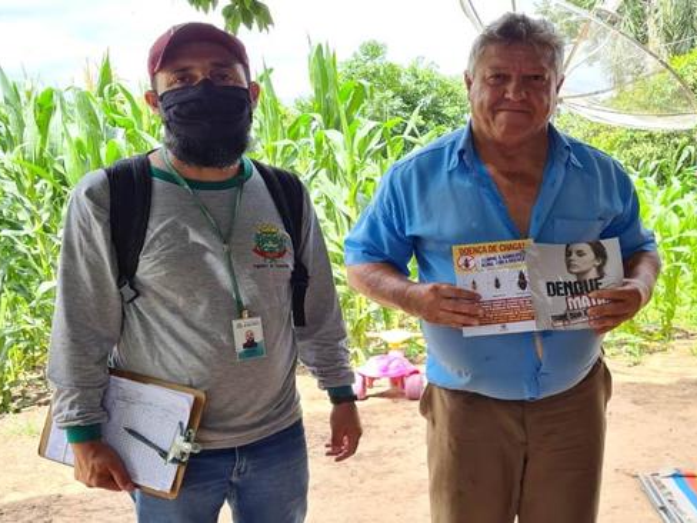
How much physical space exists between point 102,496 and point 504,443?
2111 millimetres

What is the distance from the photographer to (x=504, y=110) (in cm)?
171

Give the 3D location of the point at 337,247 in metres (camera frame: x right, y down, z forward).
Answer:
(-0.07, -0.09, 4.92)

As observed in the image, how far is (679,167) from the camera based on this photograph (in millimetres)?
8849

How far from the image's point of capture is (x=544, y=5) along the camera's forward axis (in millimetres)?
3240

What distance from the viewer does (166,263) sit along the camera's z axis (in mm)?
1398

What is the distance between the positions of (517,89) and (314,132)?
3511 millimetres

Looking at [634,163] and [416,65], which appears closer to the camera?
[634,163]

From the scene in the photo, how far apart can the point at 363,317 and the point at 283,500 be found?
3.47 metres

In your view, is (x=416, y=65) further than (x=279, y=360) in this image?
Yes

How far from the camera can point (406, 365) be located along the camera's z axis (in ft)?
14.9

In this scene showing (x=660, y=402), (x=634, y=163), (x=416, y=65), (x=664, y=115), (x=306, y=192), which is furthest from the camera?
(x=416, y=65)

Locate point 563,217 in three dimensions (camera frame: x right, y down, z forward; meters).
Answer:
(0.49, -0.10, 1.76)

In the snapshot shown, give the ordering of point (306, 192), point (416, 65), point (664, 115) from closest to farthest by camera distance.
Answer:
1. point (306, 192)
2. point (664, 115)
3. point (416, 65)

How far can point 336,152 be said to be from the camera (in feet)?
15.9

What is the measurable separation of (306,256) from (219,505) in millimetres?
519

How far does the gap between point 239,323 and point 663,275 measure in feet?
16.9

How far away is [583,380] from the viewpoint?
1829 millimetres

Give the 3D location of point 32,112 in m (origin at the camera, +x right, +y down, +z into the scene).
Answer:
(-1.80, -0.85, 4.51)

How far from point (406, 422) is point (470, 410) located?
2439mm

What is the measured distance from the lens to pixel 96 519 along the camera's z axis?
3.06 meters

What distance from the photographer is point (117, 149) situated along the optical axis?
4.25m

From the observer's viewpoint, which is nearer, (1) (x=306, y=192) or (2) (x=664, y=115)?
(1) (x=306, y=192)
